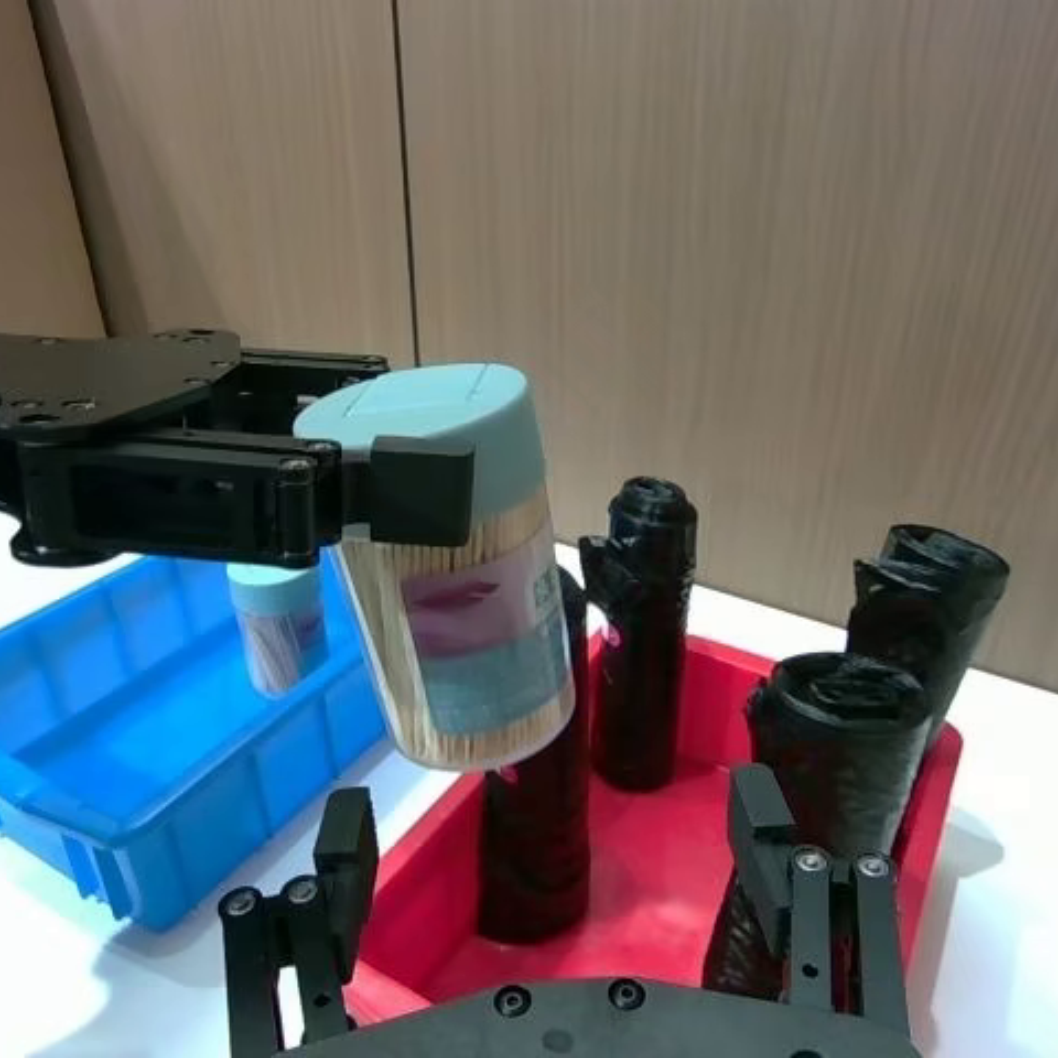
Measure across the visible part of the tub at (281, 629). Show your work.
Physical size: about 4.5 cm
Opposite edges: (241, 631), (322, 619)
Apparent size = sqrt((322 - 241)^2 + (631 - 619)^2) = 82 px
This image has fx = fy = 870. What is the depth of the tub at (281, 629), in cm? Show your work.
Depth = focal length * physical size / apparent size = 870 * 4.5 / 82 = 47.7 cm
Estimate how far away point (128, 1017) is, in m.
0.341
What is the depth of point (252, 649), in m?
0.494
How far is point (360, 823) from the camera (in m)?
0.149
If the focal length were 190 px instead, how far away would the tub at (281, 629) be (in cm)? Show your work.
Depth = focal length * physical size / apparent size = 190 * 4.5 / 82 = 10.4 cm
